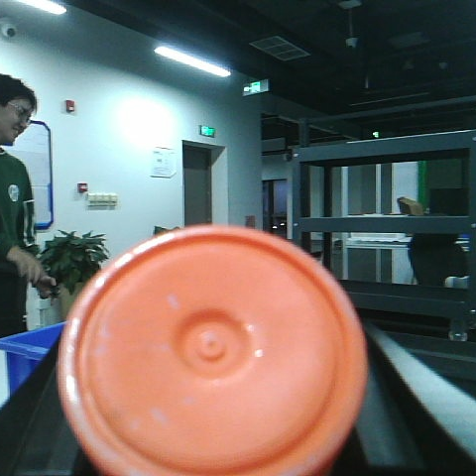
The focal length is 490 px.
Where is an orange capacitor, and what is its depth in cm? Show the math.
Location: (212, 349)
Edge pixels: (59, 350), (365, 350)
Apparent size = 365 - 59 = 306 px
Real size ≈ 4.7 cm
Depth = focal length * real size / apparent size = 490 * 4.7 / 306 = 7.5 cm
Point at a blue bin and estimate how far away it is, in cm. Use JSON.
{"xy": [27, 347], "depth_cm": 95.5}
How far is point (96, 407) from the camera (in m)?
0.070
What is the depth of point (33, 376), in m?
0.088
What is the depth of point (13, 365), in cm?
95.9
